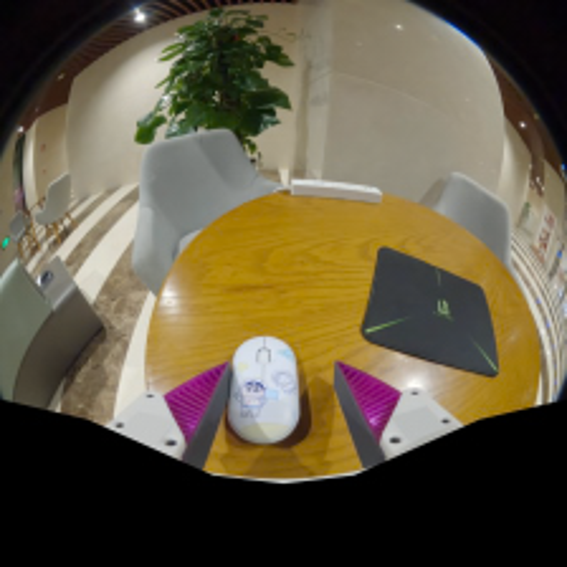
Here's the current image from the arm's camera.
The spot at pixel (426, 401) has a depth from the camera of 8 cm.
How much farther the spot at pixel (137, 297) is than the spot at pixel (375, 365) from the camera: 102 cm.
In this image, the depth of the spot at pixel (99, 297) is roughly 119 cm.
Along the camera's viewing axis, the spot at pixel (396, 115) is 68 cm out.
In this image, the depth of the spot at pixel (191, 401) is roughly 10 cm.
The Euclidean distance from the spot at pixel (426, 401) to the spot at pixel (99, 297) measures 180 cm.
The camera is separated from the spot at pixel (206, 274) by 30 cm.
